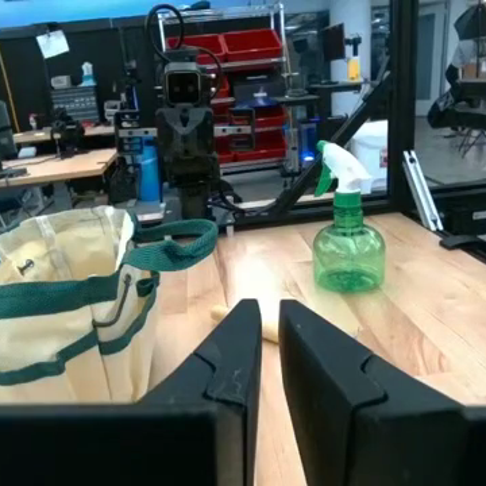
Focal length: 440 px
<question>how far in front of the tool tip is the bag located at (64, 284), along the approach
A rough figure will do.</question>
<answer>138 mm</answer>
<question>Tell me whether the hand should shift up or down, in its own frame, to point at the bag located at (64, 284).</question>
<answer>Down</answer>
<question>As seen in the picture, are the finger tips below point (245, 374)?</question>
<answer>Nope</answer>
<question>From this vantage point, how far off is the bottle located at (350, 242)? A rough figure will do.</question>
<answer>499 mm</answer>
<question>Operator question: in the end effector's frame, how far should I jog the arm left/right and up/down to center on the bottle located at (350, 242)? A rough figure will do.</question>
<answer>124 mm to the right, then 110 mm down</answer>
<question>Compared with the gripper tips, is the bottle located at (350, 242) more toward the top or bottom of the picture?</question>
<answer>Top</answer>
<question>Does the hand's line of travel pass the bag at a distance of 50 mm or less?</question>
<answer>Nope</answer>
